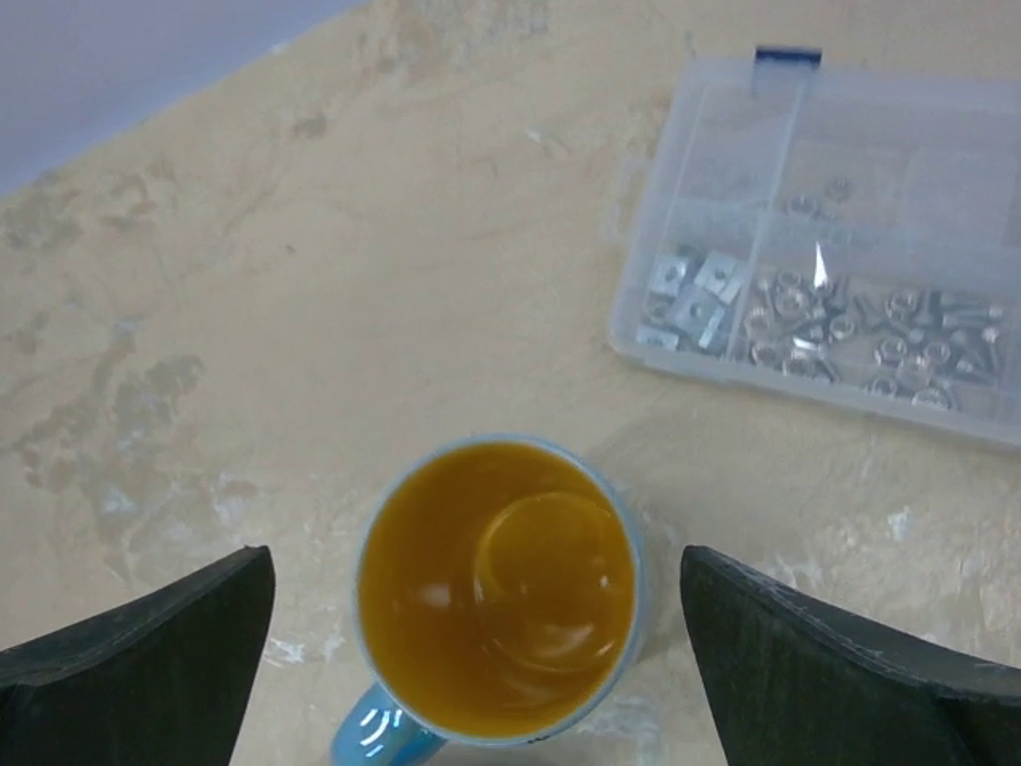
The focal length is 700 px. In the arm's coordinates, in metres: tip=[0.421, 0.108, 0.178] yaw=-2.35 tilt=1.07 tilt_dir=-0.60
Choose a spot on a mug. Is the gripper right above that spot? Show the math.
Mug: pixel (500, 597)
Where the gripper would land: (564, 579)
Gap right in the image ≈ -0.024 m
Gap up in the image ≈ -0.006 m
Image right, in the arm's axes = (cos(yaw), sin(yaw)) = (cos(-2.35), sin(-2.35)) = (-0.703, -0.711)
Image up, in the arm's axes = (-sin(yaw), cos(yaw)) = (0.711, -0.703)
Move = gap right × image right + gap up × image up = -0.024 × (-0.703, -0.711) + (-0.006) × (0.711, -0.703) = (0.013, 0.021) m
New position = tip + move = (0.421, 0.108) + (0.013, 0.021) = (0.434, 0.129) m
Distance to move = √(0.013² + 0.021²) = 0.025 m
Lined up (within 0.02 m)? 0.025 ≥ 0.02, so no
